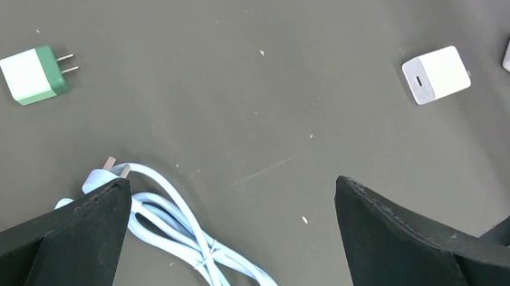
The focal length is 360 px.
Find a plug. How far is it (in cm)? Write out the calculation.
Position in the image: (32, 72)
Endpoints: (33, 49), (49, 97)
Size in pixels = sqrt((49 - 33)**2 + (97 - 49)**2) = 51 px
Real size ~ 4.4 cm
Depth = focal length * real size / size in pixels = 360 * 4.4 / 51 = 31.1 cm
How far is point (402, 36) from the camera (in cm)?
43.9
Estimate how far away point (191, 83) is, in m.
0.37
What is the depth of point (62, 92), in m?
0.33
